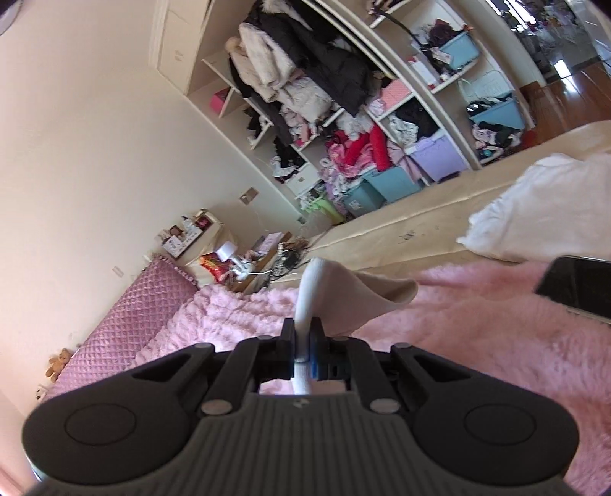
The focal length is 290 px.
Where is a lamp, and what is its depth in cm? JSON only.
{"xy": [228, 252], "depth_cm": 141.9}
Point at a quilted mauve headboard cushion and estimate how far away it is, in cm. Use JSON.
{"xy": [162, 286], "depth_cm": 177.8}
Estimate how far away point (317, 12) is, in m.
1.07
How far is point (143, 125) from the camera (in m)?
2.04
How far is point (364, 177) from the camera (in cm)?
179.5
